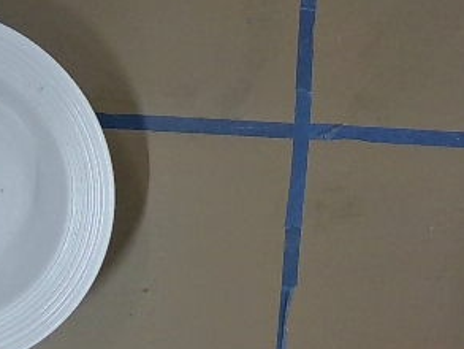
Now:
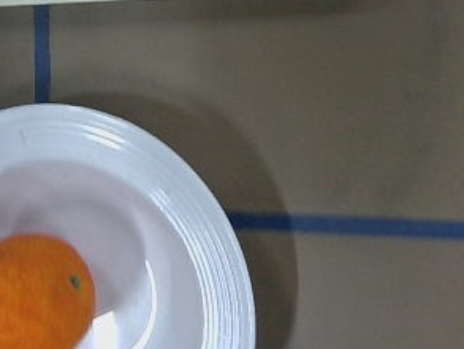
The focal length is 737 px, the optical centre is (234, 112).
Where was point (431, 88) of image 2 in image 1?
[268, 14]
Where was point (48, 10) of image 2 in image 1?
out of view
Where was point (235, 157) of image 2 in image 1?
[100, 64]
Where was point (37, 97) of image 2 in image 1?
out of view
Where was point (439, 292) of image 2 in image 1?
[264, 181]
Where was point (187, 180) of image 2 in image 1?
[59, 79]
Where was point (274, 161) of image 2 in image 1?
[134, 68]
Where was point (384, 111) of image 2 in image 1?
[229, 31]
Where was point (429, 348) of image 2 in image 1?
[254, 225]
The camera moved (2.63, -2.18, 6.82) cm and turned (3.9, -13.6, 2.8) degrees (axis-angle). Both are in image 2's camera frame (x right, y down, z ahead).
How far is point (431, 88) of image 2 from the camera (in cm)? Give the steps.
Same point in image 1: (268, 14)
Lens distortion: small
Corrected for the turn = (268, 14) rotated by (-3.9, 13.6, -2.8) degrees = (444, 56)
Disparity in y = 56 - 88 = -32 px
Pixels from centre = 56 - 112 = -56 px
Depth = (focal length * move down - pixels from centre * move ahead) / disparity = (737 * (-2.18) - (-56) * 6.82) / (-32) = (-1606.66 - (-381.92)) / (-32) = -1224.74 / (-32) = 38.3 cm
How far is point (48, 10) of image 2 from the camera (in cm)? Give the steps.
Same point in image 1: out of view, so can't triangulate
Estimated depth ≈ 42.5 cm
